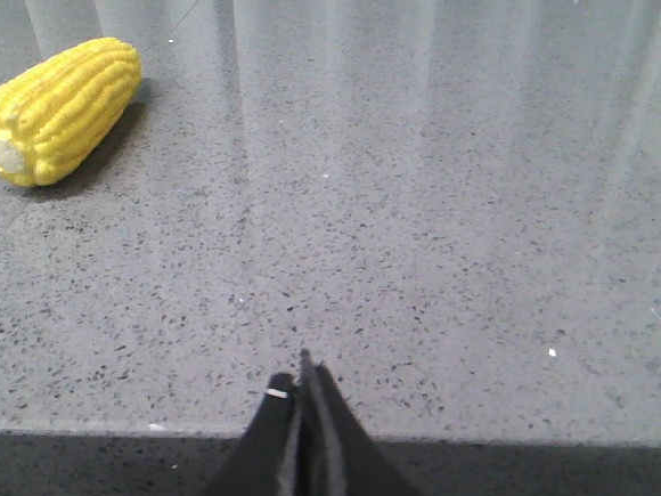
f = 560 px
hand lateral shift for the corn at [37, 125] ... left: 4.9 in
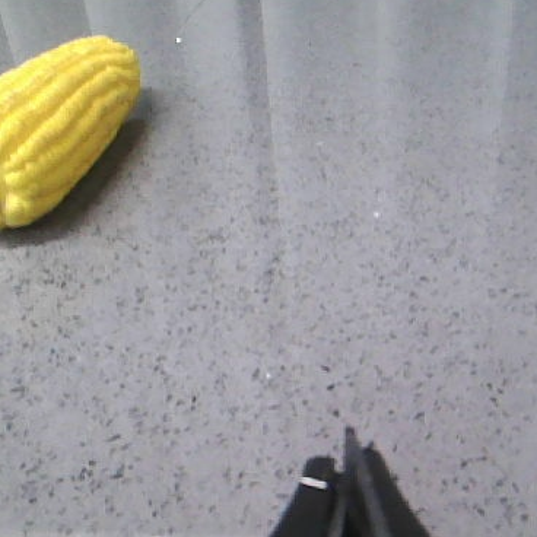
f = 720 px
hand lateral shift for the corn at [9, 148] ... left: 4.9 in
